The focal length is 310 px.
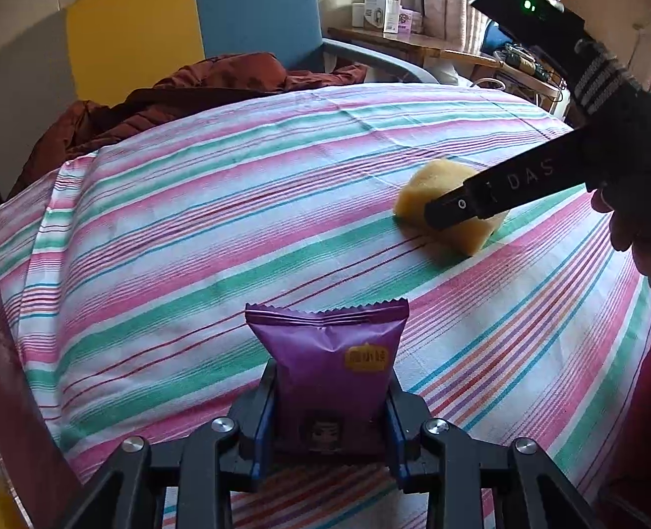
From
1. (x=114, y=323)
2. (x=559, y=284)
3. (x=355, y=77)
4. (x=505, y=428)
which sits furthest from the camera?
(x=355, y=77)

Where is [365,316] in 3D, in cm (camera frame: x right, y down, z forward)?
(1.3, 1.6, 9.4)

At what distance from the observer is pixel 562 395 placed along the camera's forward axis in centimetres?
11.7

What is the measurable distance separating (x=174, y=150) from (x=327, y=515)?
32.0cm

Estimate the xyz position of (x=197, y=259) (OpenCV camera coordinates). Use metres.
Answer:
(-0.078, -0.004, 0.174)

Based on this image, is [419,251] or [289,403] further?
[419,251]

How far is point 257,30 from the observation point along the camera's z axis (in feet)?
2.23

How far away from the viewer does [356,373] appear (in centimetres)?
8.5

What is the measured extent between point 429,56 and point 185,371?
101.2cm

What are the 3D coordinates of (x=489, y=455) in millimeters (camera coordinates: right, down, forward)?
(44, 50, 61)

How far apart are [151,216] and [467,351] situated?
227mm

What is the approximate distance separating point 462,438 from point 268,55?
1.904 ft

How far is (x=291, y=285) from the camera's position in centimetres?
16.4

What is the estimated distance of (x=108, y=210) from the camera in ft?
0.68

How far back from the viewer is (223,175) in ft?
0.78

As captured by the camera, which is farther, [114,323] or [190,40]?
[190,40]

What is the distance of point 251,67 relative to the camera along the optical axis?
43.2cm

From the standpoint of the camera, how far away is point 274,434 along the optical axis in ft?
0.28

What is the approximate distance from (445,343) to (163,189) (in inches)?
9.28

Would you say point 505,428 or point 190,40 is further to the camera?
point 190,40

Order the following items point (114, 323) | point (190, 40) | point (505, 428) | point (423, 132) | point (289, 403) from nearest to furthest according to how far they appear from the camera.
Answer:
point (289, 403), point (505, 428), point (114, 323), point (423, 132), point (190, 40)

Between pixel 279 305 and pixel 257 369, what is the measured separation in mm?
37

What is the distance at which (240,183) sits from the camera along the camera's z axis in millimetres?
229
